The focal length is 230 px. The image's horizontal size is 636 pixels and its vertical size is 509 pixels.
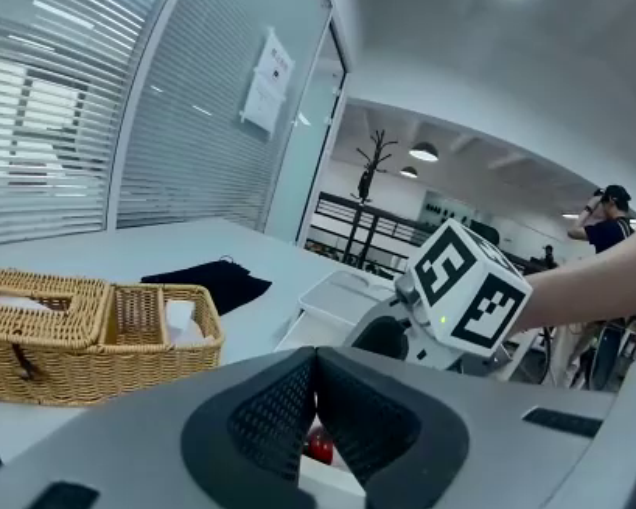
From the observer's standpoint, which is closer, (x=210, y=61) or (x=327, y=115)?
(x=210, y=61)

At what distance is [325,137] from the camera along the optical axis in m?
2.199

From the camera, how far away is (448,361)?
161 millimetres

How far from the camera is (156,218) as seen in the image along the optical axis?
2.365ft

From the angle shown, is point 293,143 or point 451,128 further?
point 451,128

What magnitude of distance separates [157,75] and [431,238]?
818mm

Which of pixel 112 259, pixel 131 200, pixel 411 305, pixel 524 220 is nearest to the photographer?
pixel 411 305

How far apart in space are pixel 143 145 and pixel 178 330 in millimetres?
627

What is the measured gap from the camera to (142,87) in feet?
1.539

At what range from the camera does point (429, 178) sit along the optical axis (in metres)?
3.714

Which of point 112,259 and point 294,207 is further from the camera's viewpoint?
point 294,207

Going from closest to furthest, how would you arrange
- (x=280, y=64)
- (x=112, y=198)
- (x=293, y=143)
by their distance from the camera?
(x=112, y=198), (x=280, y=64), (x=293, y=143)

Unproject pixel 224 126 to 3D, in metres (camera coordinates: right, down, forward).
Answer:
(-0.392, -0.533, 0.859)

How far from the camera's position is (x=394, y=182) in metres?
3.899

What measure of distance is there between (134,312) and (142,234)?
0.454 meters

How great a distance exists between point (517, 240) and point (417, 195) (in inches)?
78.80

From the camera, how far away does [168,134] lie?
0.629 m

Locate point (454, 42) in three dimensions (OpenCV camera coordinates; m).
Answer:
(1.531, -2.269, 1.773)

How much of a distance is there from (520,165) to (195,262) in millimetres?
4841

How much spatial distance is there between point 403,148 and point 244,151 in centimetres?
348.9

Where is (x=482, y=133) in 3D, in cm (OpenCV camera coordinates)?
(171.4, -121.4, 195.4)

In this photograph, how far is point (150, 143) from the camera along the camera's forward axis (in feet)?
1.908

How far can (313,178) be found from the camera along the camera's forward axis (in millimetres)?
2302
